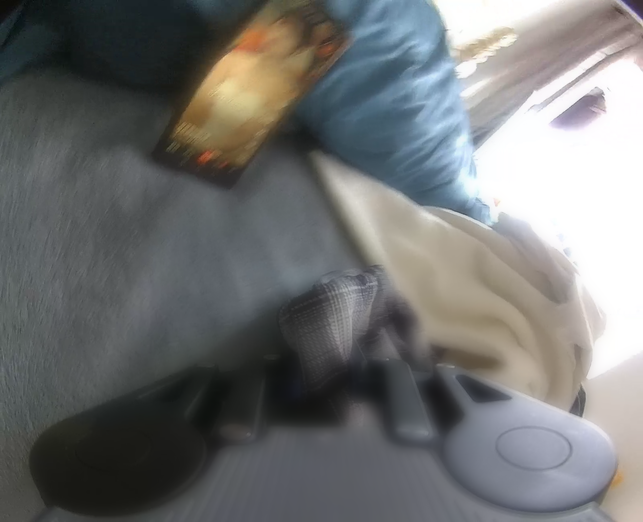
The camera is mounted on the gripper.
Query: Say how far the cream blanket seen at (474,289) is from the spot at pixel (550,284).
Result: 4.8 in
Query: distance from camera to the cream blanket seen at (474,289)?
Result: 13.0 in
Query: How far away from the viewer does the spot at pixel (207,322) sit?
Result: 5.7 in
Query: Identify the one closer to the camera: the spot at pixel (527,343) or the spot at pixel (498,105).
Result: the spot at pixel (527,343)
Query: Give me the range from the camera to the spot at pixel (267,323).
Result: 6.8 in
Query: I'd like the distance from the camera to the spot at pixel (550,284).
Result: 12.6 in
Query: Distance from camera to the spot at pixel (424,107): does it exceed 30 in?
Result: no
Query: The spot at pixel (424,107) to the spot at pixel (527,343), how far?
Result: 12.3 in
